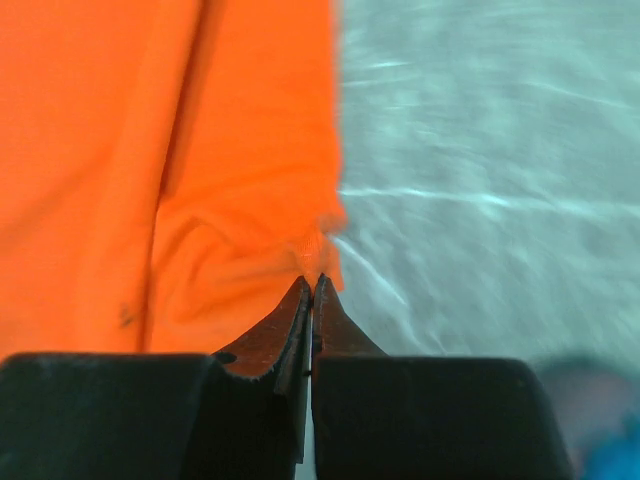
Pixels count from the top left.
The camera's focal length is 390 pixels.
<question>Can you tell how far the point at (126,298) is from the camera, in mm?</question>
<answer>203 millimetres</answer>
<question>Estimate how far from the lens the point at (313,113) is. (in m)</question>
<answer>0.22 metres</answer>
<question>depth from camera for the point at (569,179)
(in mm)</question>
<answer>265 millimetres</answer>
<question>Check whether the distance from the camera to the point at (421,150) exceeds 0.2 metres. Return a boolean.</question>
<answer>true</answer>
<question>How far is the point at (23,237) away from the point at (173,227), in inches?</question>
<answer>3 inches</answer>
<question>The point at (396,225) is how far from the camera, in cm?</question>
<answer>25 centimetres</answer>
